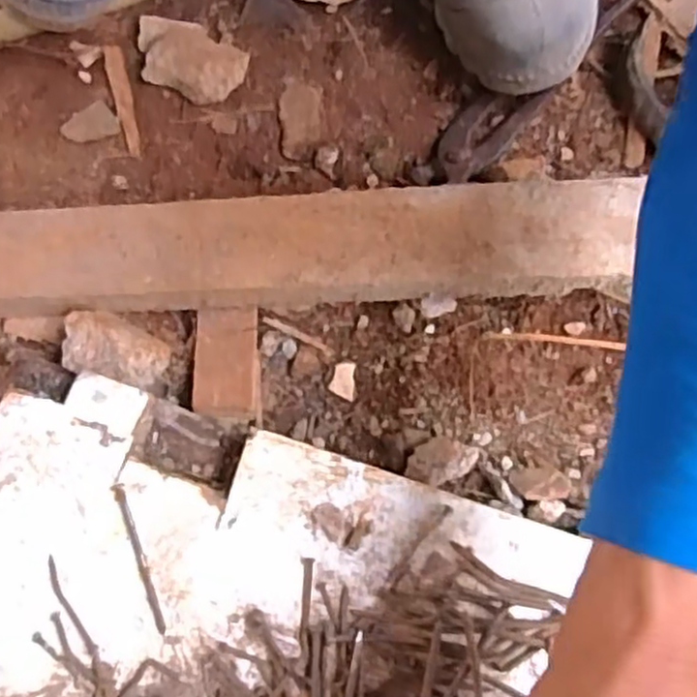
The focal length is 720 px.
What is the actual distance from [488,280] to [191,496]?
0.641 ft

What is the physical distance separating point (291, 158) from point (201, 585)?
0.852 ft

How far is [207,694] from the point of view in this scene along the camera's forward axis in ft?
1.092

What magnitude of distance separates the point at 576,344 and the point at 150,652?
0.296 metres

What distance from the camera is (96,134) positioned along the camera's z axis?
44.1 centimetres

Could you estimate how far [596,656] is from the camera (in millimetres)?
252

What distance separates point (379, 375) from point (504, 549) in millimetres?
119

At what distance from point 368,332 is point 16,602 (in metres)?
0.243

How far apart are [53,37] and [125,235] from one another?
17.0 centimetres

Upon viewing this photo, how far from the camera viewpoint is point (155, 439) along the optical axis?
38.4cm

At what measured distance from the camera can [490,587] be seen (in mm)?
368

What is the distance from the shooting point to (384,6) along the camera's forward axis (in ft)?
1.630

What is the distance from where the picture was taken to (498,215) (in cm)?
41.4

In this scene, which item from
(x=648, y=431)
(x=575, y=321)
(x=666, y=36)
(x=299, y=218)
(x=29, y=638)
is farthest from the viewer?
(x=666, y=36)

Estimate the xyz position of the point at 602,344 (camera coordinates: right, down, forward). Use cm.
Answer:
(14.4, -0.2, 45.5)

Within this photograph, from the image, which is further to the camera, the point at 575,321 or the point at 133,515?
the point at 575,321

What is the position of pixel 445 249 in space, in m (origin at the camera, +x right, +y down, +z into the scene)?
(0.049, -0.054, 0.410)

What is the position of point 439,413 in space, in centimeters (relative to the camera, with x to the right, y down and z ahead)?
(4.9, 3.8, 43.4)

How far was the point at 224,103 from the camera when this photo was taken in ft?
1.494

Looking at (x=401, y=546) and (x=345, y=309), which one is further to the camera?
(x=345, y=309)

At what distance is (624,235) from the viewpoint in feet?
1.364

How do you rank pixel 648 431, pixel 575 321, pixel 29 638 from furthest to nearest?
pixel 575 321, pixel 29 638, pixel 648 431

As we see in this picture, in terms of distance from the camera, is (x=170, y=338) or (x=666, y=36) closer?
(x=170, y=338)
